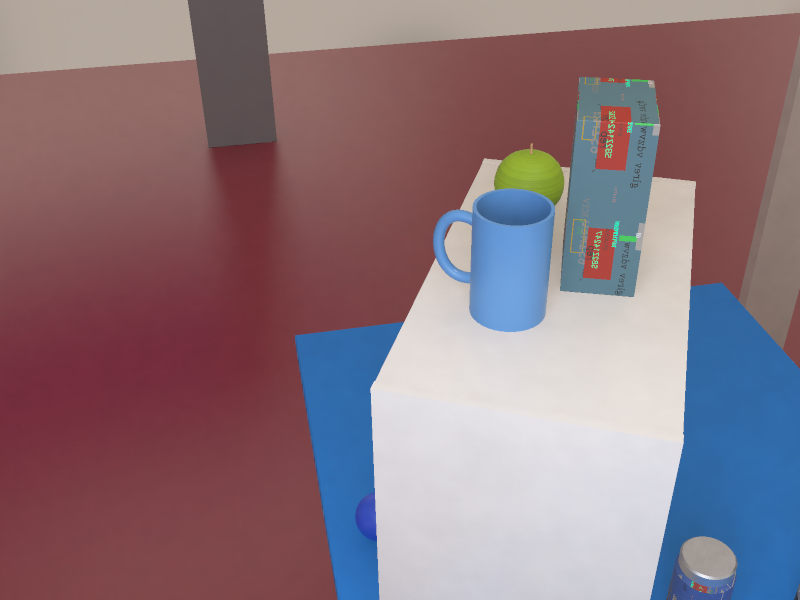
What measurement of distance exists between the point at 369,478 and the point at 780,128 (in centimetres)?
141.1

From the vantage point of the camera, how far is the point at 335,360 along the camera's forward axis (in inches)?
52.97

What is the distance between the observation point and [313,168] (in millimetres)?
3867

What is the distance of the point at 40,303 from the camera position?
3.043 m

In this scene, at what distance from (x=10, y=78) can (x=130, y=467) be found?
321.4 cm

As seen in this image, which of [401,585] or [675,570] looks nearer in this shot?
[401,585]

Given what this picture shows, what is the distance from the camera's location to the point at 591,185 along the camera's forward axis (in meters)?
0.753

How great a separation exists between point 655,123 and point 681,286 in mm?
171

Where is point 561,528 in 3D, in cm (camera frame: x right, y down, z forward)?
(12.9, 18.3, 73.0)

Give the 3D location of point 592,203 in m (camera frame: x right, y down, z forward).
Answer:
(0.161, -0.081, 0.762)

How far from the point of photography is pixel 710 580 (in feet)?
2.932

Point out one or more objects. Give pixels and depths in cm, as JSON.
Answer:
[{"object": "mug", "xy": [504, 257], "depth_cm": 72.6}]

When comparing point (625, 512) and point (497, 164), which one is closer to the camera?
point (625, 512)

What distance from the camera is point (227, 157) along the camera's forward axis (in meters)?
3.971

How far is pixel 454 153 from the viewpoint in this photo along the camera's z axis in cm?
397.1

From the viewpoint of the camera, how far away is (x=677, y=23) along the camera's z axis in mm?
5434

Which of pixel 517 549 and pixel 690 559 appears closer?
pixel 517 549

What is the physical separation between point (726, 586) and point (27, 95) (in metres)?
4.517
